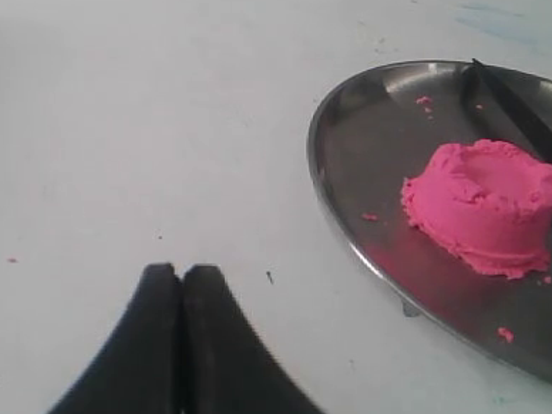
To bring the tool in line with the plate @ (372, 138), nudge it right.
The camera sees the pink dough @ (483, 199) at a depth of 33.6 centimetres.
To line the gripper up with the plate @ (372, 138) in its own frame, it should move 11.6 centimetres right and 8.0 centimetres down.
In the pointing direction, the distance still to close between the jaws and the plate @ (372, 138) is 28.8 centimetres.
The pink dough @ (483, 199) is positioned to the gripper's right.
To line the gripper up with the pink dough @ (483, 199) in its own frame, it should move 14.6 centimetres right and 7.8 centimetres down.
